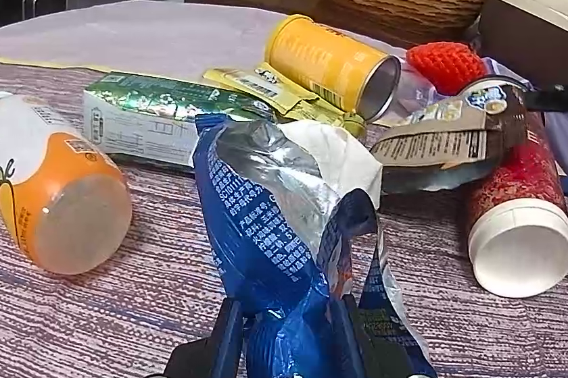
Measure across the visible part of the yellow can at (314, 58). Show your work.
Real size ≈ 12.8 cm
Edge pixels: (269, 38), (393, 95)
Size in pixels = √((393 − 269)² + (95 − 38)²) = 136 px
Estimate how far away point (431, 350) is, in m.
0.187
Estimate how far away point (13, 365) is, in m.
0.138
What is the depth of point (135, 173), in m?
0.253
